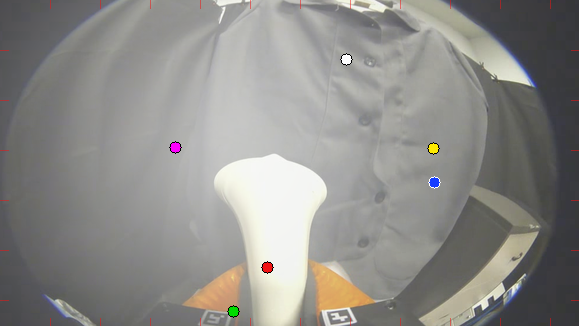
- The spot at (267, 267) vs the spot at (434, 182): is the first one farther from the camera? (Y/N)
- N.
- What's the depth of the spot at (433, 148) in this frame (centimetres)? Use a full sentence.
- Seen from the camera, the spot at (433, 148) lies at a depth of 22.0 cm.
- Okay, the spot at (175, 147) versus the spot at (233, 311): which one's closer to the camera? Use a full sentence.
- Looking at the spot at (175, 147) and the spot at (233, 311), the camera sits closer to the spot at (233, 311).
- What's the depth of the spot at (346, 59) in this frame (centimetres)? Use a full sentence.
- The spot at (346, 59) sits 22.1 cm from the camera.
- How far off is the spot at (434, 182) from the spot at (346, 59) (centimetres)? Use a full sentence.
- The real-world distance between the spot at (346, 59) and the spot at (434, 182) is approximately 23.7 cm.
